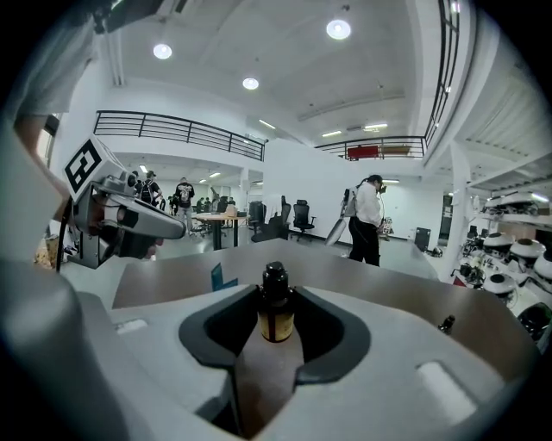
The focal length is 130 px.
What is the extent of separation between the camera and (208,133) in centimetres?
361.8

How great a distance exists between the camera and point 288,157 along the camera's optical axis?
418.9 cm

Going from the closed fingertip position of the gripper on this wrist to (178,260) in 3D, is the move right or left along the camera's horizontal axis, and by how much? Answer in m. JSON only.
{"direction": "left", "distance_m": 0.364}

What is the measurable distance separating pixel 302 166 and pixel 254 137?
427.0 cm

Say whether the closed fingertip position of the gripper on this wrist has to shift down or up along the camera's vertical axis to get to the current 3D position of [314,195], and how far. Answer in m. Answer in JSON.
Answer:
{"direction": "up", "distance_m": 0.908}

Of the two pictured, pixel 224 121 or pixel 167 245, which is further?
pixel 224 121

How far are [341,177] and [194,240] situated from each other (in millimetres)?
4202

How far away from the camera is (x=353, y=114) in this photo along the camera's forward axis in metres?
4.835

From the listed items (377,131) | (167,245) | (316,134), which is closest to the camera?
(167,245)

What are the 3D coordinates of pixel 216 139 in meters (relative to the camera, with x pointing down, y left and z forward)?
(-2.980, 2.164, 3.909)

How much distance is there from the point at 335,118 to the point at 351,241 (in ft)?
21.356

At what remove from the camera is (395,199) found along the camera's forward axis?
3.974 metres

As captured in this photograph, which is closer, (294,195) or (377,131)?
(294,195)

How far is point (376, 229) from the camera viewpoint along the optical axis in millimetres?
1319

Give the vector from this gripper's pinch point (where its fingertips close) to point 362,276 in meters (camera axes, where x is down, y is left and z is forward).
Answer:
(0.133, -0.303, 0.286)

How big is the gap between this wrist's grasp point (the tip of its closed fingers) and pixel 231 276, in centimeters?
31.6

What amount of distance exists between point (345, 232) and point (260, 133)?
21.781 feet

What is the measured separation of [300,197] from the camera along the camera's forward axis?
13.259 ft

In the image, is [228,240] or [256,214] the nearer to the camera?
[228,240]

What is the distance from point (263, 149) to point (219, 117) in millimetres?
2199

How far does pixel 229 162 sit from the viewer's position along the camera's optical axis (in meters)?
4.173

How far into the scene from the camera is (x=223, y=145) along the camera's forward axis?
405.7cm

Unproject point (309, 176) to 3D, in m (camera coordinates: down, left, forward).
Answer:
(-1.458, -0.947, 3.784)

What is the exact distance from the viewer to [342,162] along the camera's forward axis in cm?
311.5

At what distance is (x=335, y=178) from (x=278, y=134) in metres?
5.270

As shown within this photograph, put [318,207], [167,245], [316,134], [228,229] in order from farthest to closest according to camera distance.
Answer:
1. [316,134]
2. [228,229]
3. [318,207]
4. [167,245]

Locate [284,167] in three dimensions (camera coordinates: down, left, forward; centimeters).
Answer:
(-198.0, -21.4, 435.5)
